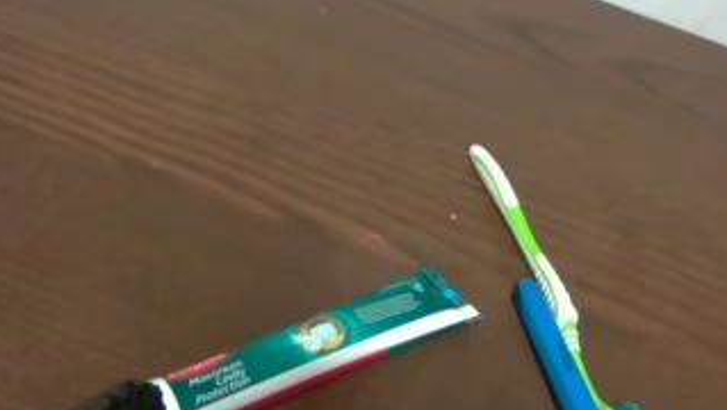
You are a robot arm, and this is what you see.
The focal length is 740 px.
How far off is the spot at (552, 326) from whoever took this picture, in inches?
11.7
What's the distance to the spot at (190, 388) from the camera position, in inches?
9.7
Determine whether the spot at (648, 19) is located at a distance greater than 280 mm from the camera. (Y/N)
Y
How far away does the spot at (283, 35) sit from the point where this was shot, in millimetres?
440
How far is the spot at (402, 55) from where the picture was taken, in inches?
17.7
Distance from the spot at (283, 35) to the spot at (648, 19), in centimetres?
30.5
